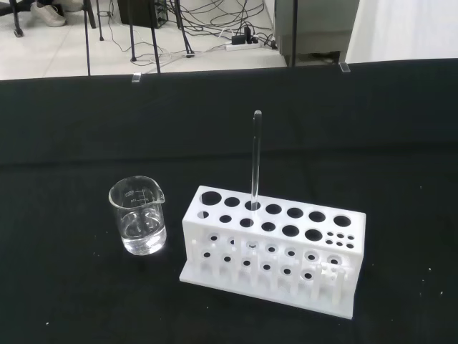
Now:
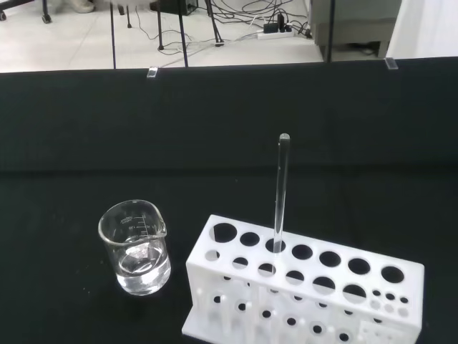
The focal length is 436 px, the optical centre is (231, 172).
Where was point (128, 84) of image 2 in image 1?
[116, 88]
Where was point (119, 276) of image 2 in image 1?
[124, 239]
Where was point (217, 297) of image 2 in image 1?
[207, 253]
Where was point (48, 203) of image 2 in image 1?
[54, 188]
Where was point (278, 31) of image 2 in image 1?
[245, 43]
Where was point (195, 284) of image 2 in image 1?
[189, 237]
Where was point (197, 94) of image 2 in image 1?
[178, 95]
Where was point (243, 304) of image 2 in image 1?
[228, 258]
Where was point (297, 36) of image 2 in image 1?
[263, 47]
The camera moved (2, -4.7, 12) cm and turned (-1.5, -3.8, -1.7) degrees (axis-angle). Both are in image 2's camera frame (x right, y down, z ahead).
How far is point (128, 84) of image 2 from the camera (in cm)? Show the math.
Same point in image 1: (116, 88)
Lens distortion: small
With the camera's turn undone = (116, 88) rotated by (1.5, 3.8, 1.7) degrees = (149, 75)
Shift in x = 149 - 128 = 21 px
Pixels from centre = 149 - 231 = -82 px
Depth = (focal length * move right - pixels from centre * move ahead) / shift = (436 * 2 - (-82) * 12) / 21 = (872 - (-984)) / 21 = 1856 / 21 = 88.4 cm
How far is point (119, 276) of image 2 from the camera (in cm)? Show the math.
Same point in image 1: (124, 239)
Lens distortion: small
With the camera's turn undone = (124, 239) rotated by (1.5, 3.8, 1.7) degrees = (153, 224)
Shift in y = 224 - 276 = -52 px
Pixels from centre = 224 - 172 = 52 px
Depth = (focal length * move down - pixels from centre * move ahead) / shift = (436 * (-4.7) - 52 * 12) / (-52) = (-2049.2 - 624) / (-52) = -2673.2 / (-52) = 51.4 cm
